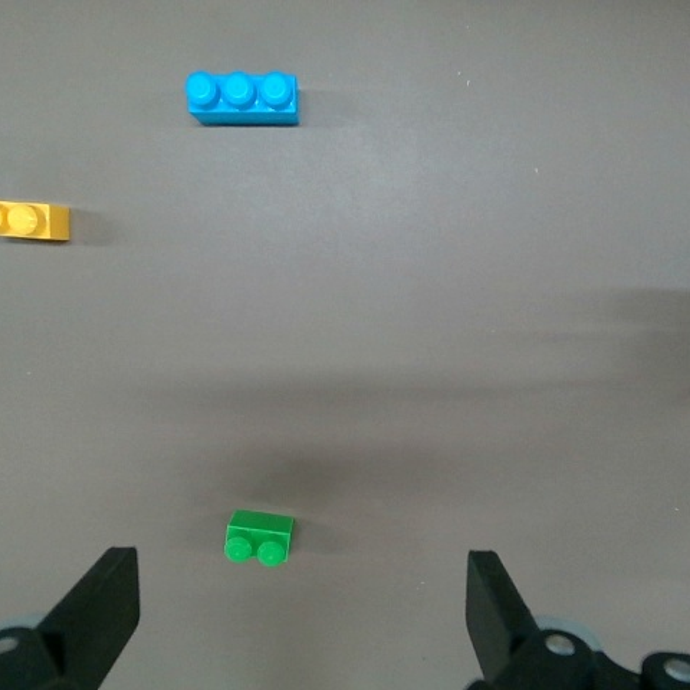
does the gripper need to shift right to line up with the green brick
No
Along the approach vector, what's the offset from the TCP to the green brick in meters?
Around 0.364 m
